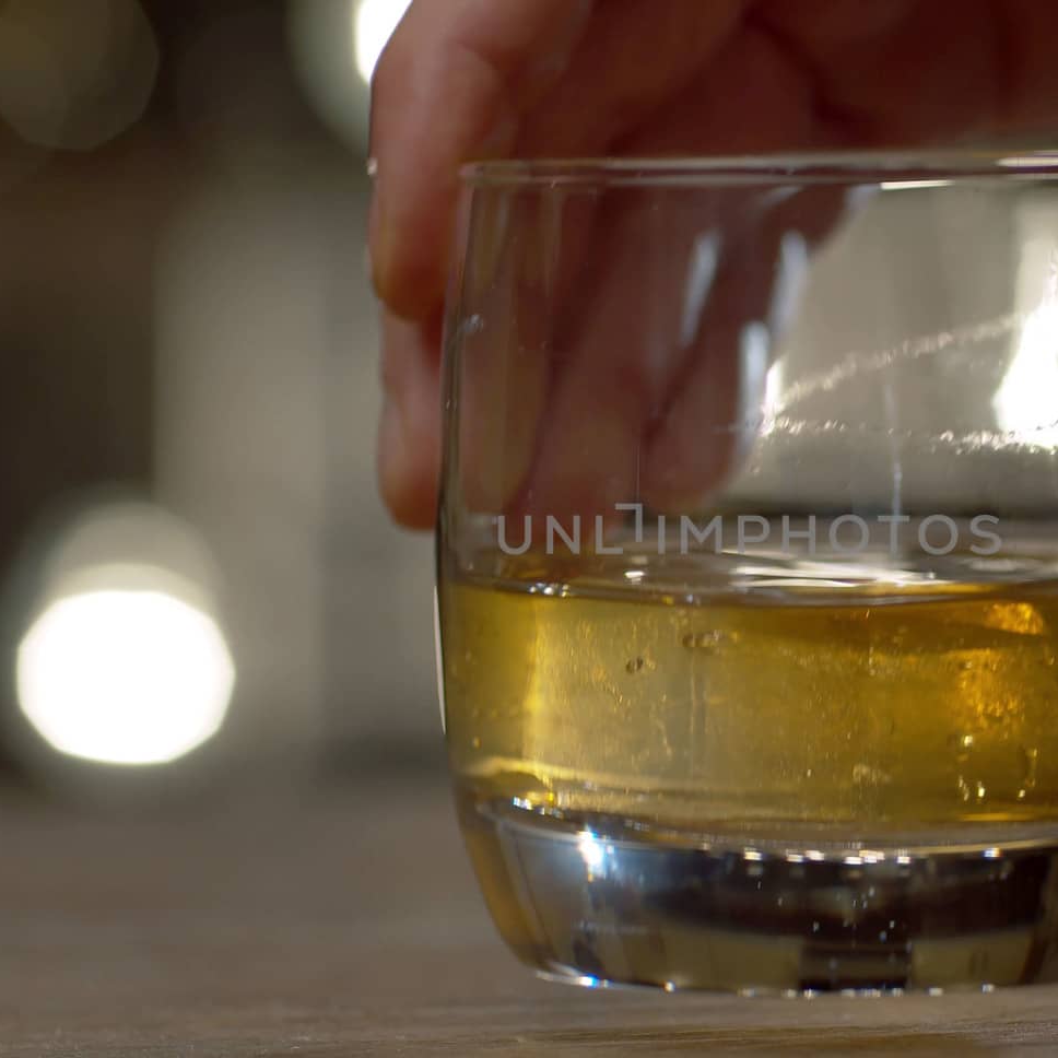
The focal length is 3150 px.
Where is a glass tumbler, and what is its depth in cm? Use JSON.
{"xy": [844, 571], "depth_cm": 33.8}
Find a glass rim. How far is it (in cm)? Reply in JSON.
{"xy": [837, 168], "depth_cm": 33.6}
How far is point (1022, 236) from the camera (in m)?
0.340
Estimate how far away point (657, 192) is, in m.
0.341
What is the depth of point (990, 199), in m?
0.340
